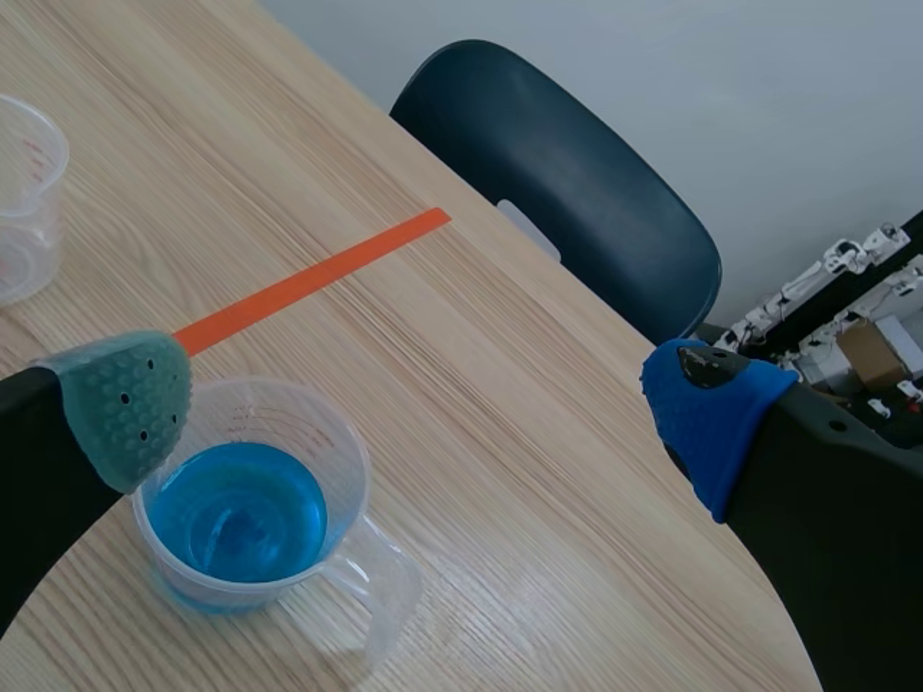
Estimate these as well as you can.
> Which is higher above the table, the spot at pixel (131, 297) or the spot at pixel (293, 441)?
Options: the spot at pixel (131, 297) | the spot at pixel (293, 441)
the spot at pixel (293, 441)
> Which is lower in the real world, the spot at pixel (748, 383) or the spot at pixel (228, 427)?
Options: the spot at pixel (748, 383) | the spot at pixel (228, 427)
the spot at pixel (228, 427)
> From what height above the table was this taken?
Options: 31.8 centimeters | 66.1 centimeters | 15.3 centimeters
31.8 centimeters
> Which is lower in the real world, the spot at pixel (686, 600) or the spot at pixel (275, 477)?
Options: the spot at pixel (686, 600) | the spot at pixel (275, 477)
the spot at pixel (686, 600)
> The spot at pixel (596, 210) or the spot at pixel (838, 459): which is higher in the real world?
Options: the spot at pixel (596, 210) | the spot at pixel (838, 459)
the spot at pixel (838, 459)
